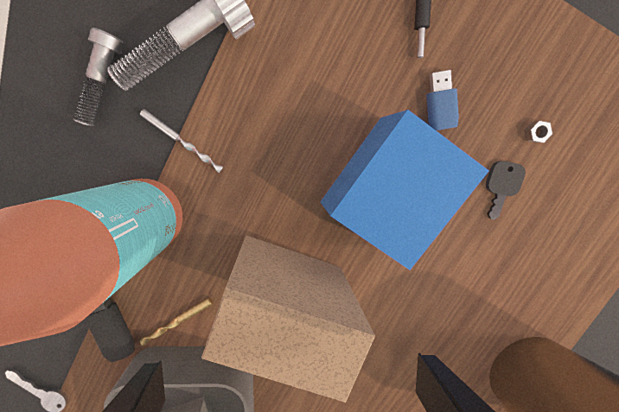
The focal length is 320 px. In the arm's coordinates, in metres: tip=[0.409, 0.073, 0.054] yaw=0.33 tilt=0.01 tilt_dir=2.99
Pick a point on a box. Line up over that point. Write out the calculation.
Box: pixel (290, 321)
Going straight down, the gripper lands at: (289, 340)
Error right in the picture ~ 0.001 m
Error up in the picture ~ 0.010 m
Picture right, in the arm's axes = (cos(yaw), sin(yaw)) = (cos(0.33), sin(0.33)) = (0.946, 0.324)
Picture up, in the arm's axes = (-sin(yaw), cos(yaw)) = (-0.324, 0.946)
Move = error right * picture right + error up * picture up = 0.001 * (0.946, 0.324) + 0.010 * (-0.324, 0.946) = (-0.002, 0.010) m
New position = tip + move = (0.409, 0.073) + (-0.002, 0.010) = (0.407, 0.083) m
Distance to move = sqrt((-0.002)**2 + 0.010**2) = 0.010 m
Lined up already (within 0.02 m)? 0.010 < 0.02, so yes
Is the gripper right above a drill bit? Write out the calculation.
Drill bit: pixel (178, 320)
Going straight down, the gripper lands at: (289, 340)
Error right in the picture ~ -0.080 m
Error up in the picture ~ -0.035 m (measured in the arm's xy plane; from this camera angle, the point appears above the landing spot)
Picture right, in the arm's axes = (cos(yaw), sin(yaw)) = (cos(0.33), sin(0.33)) = (0.946, 0.324)
Picture up, in the arm's axes = (-sin(yaw), cos(yaw)) = (-0.324, 0.946)
Move = error right * picture right + error up * picture up = -0.080 * (0.946, 0.324) + (-0.035) * (-0.324, 0.946) = (-0.064, -0.059) m
New position = tip + move = (0.409, 0.073) + (-0.064, -0.059) = (0.345, 0.014) m
Distance to move = sqrt((-0.064)**2 + (-0.059)**2) = 0.087 m
Lined up (within 0.02 m)? 0.087 >= 0.02, so no
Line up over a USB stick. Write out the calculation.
USB stick: pixel (442, 102)
Going straight down, the gripper lands at: (289, 340)
Error right in the picture ~ 0.103 m
Error up in the picture ~ 0.116 m
Picture right, in the arm's axes = (cos(yaw), sin(yaw)) = (cos(0.33), sin(0.33)) = (0.946, 0.324)
Picture up, in the arm's axes = (-sin(yaw), cos(yaw)) = (-0.324, 0.946)
Move = error right * picture right + error up * picture up = 0.103 * (0.946, 0.324) + 0.116 * (-0.324, 0.946) = (0.060, 0.143) m
New position = tip + move = (0.409, 0.073) + (0.060, 0.143) = (0.469, 0.216) m
Distance to move = sqrt(0.060**2 + 0.143**2) = 0.155 m
Lined up already (within 0.02 m)? 0.155 >= 0.02, so no
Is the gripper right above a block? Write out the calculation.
Block: pixel (403, 186)
Going straight down, the gripper lands at: (289, 340)
Error right in the picture ~ 0.066 m
Error up in the picture ~ 0.065 m
Picture right, in the arm's axes = (cos(yaw), sin(yaw)) = (cos(0.33), sin(0.33)) = (0.946, 0.324)
Picture up, in the arm's axes = (-sin(yaw), cos(yaw)) = (-0.324, 0.946)
Move = error right * picture right + error up * picture up = 0.066 * (0.946, 0.324) + 0.065 * (-0.324, 0.946) = (0.041, 0.083) m
New position = tip + move = (0.409, 0.073) + (0.041, 0.083) = (0.450, 0.156) m
Distance to move = sqrt(0.041**2 + 0.083**2) = 0.093 m
Lined up (within 0.02 m)? 0.093 >= 0.02, so no
